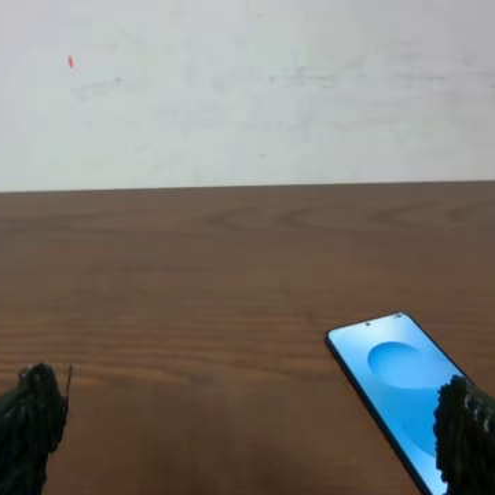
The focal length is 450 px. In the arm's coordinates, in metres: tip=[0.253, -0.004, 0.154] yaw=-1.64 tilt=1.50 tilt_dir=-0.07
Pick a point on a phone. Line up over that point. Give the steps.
Phone: at (398, 366)
Going straight down, the gripper lands: below the picture
Error right in the picture ≈ 0.103 m
Error up in the picture ≈ 0.165 m
Picture right, in the arm's axes = (cos(yaw), sin(yaw)) = (cos(-1.64), sin(-1.64)) = (-0.069, -0.998)
Picture up, in the arm's axes = (-sin(yaw), cos(yaw)) = (0.998, -0.069)
Move = error right × picture right + error up × picture up = 0.103 × (-0.069, -0.998) + 0.165 × (0.998, -0.069) = (0.158, -0.114) m
Goal = tip + move = (0.253, -0.004) + (0.158, -0.114) = (0.411, -0.118) m
Length of the move = √(0.158² + (-0.114)²) = 0.195 m
Already lined up (within 0.02 m)? 0.195 ≥ 0.02, so no
